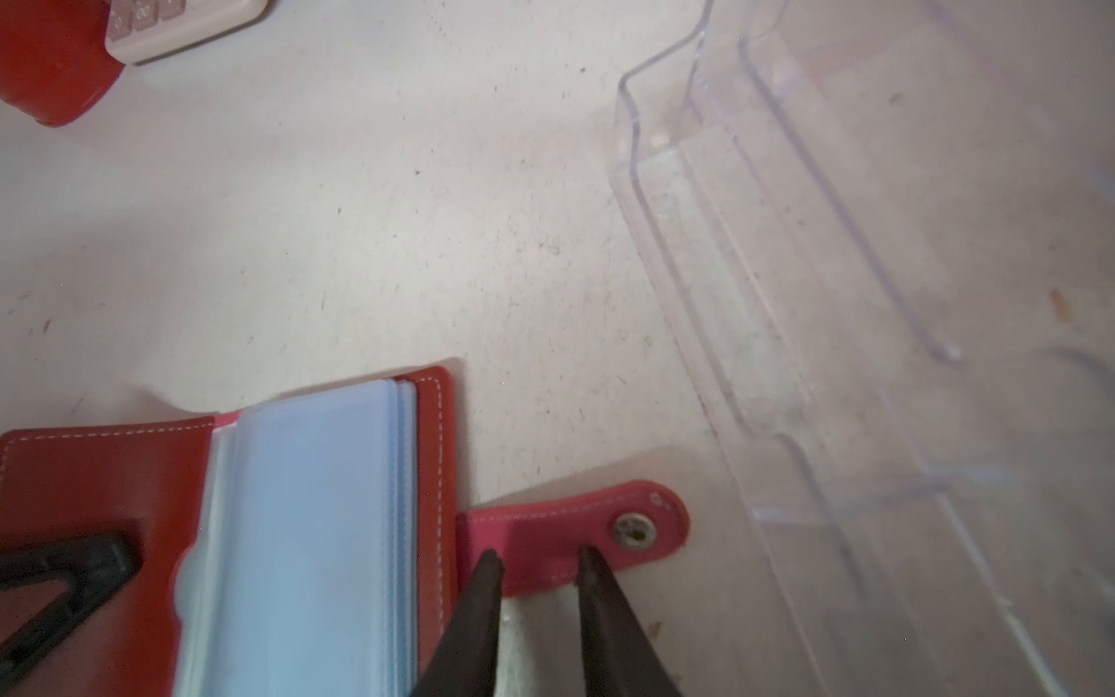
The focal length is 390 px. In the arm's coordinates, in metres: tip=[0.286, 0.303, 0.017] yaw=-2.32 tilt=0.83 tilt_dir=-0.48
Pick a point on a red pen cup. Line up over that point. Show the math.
Red pen cup: at (83, 74)
Going straight down, the gripper lands at: (545, 567)
Offset right in the image ~ -0.290 m
Offset up in the image ~ 0.240 m
Image right, in the arm's axes = (cos(yaw), sin(yaw)) = (cos(-2.32), sin(-2.32)) = (-0.681, -0.732)
Image up, in the arm's axes = (-sin(yaw), cos(yaw)) = (0.732, -0.681)
Move = offset right * image right + offset up * image up = -0.290 * (-0.681, -0.732) + 0.240 * (0.732, -0.681) = (0.373, 0.049) m
New position = tip + move = (0.286, 0.303) + (0.373, 0.049) = (0.659, 0.352) m
Length of the move = sqrt(0.373**2 + 0.049**2) = 0.376 m
Lined up before moving (within 0.02 m)? 0.376 >= 0.02, so no
